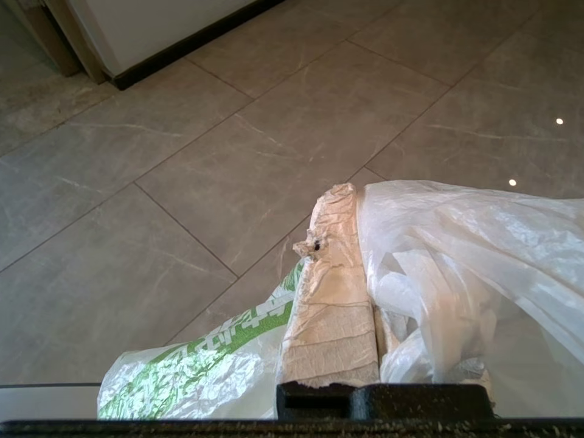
If you measured straight from point x=90, y=33 to point x=249, y=88 with a ruler, what would you get in metres? No need to be exact. 0.5m
What distance separates point x=174, y=25 from point x=233, y=273 in metres? No need to be exact. 0.9m
Estimate the camera's range to point x=567, y=22. Report lengths in metres. No need to be exact. 1.3m
